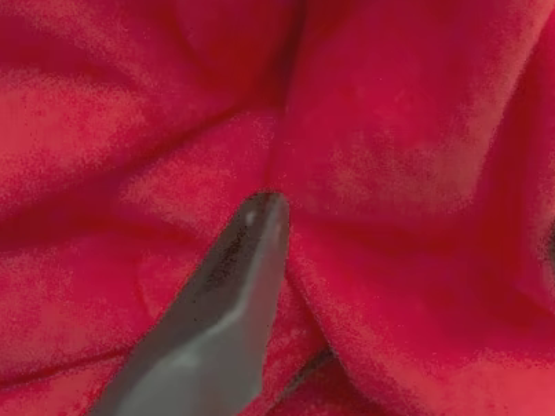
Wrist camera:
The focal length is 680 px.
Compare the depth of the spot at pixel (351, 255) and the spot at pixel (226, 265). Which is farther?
The spot at pixel (351, 255)

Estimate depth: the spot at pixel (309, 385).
Around 13.7 cm

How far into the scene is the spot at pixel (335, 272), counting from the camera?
Around 11.8 cm

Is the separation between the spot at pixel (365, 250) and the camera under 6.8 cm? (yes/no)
No

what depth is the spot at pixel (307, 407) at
Around 13.5 cm

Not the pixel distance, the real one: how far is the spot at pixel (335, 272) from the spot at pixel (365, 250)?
Around 0.6 cm

